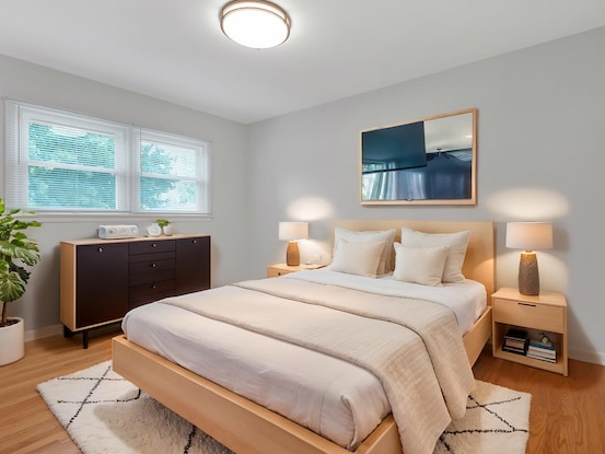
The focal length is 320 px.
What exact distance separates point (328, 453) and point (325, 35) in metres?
2.62

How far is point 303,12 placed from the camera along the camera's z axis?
2.21 m

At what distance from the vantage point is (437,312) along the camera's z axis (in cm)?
186

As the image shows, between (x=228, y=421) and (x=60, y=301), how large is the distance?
8.80 ft

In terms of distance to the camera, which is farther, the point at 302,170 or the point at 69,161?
the point at 302,170

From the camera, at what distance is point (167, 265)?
11.8 feet

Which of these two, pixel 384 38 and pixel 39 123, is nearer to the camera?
pixel 384 38

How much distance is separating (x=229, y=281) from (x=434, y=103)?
137 inches

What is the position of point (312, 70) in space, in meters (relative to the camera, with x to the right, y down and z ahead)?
(0.10, -1.49, 3.08)

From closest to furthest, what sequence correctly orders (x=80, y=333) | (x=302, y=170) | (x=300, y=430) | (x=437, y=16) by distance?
1. (x=300, y=430)
2. (x=437, y=16)
3. (x=80, y=333)
4. (x=302, y=170)

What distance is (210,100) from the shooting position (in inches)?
155

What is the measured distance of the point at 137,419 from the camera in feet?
6.08

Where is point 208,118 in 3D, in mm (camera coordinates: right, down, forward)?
(-1266, -1471, 4461)

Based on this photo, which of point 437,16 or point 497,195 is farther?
point 497,195

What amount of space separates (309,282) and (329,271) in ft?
1.79

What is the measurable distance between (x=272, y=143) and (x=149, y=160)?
1.60 metres

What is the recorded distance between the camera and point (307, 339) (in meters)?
1.47

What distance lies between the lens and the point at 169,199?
4132mm

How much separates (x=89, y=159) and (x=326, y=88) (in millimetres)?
2581

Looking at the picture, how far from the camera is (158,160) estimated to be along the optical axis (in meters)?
4.02

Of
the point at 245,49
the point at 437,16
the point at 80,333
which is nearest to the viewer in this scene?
the point at 437,16

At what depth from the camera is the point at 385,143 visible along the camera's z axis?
11.2 feet

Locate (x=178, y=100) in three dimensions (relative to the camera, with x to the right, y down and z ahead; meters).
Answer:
(-1.48, -1.53, 3.97)
